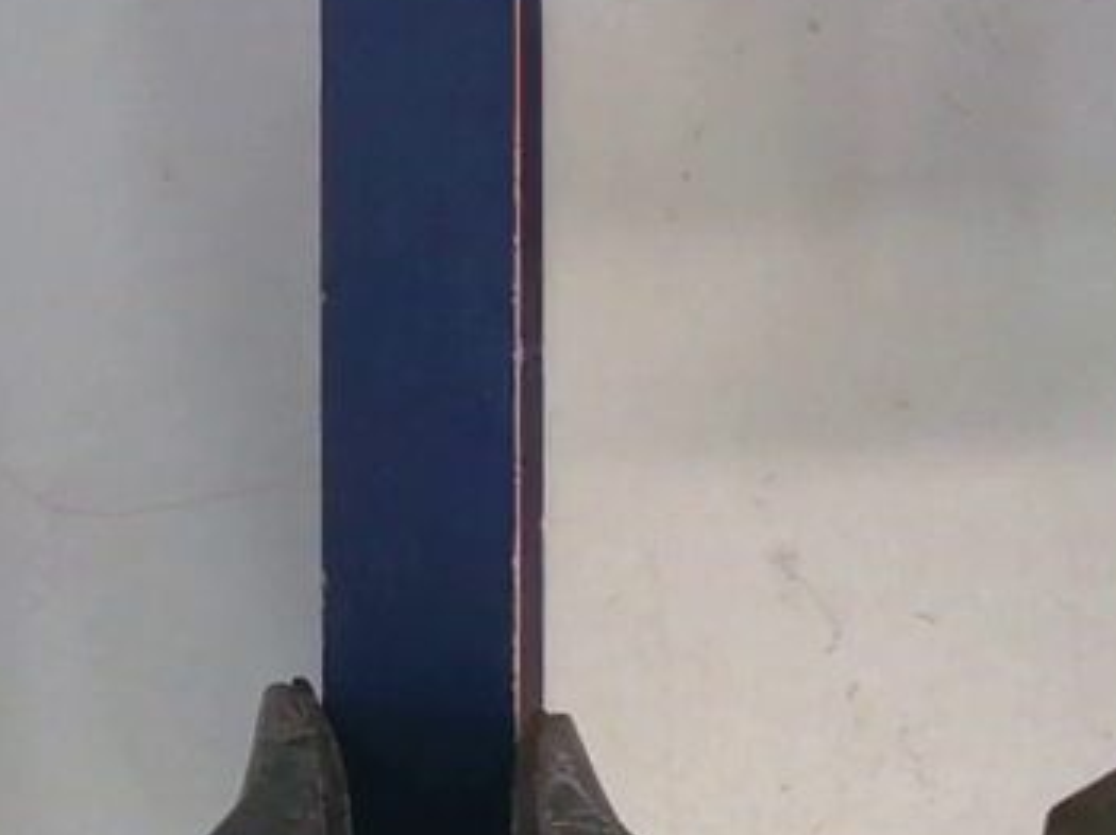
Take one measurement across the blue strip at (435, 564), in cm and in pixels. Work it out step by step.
True size ≈ 1.6 cm
Opposite edges: (326, 564), (514, 564)
Size in the image = 514 − 326 = 188 px
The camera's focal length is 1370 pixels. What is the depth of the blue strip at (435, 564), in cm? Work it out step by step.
Depth = focal length × true size / size in the image = 1370 × 1.6 / 188 = 11.7 cm
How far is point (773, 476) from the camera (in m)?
0.484
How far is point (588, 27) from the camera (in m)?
0.469
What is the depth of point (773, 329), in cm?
48.3
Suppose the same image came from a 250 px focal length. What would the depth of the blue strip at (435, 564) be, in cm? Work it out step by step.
Depth = focal length × true size / size in the image = 250 × 1.6 / 188 = 2.1 cm
